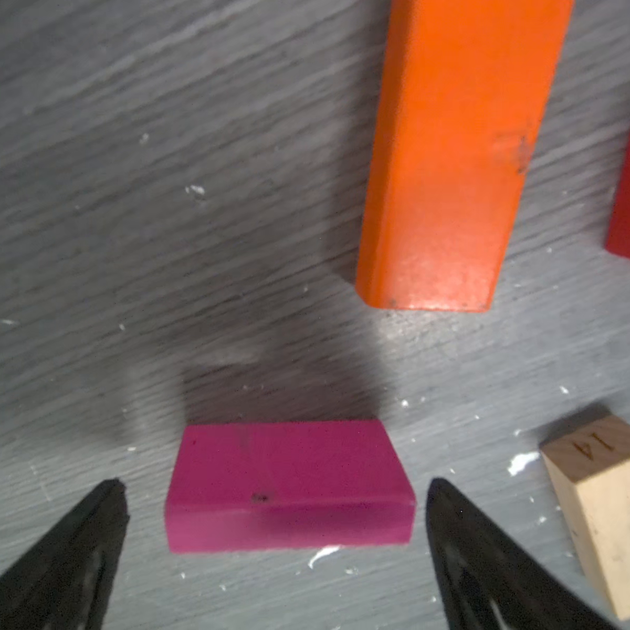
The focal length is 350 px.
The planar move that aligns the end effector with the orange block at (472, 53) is four centimetres right and ten centimetres up.
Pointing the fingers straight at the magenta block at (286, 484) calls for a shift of zero centimetres right and one centimetre up.
